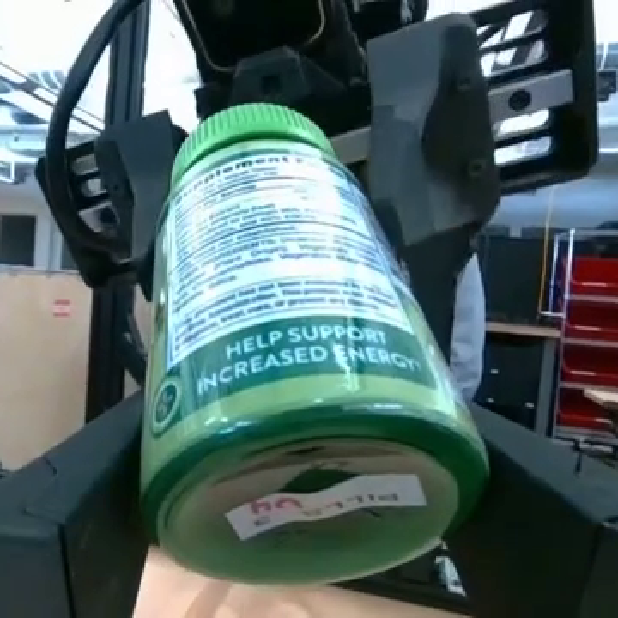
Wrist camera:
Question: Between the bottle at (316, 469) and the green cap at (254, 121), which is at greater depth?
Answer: green cap

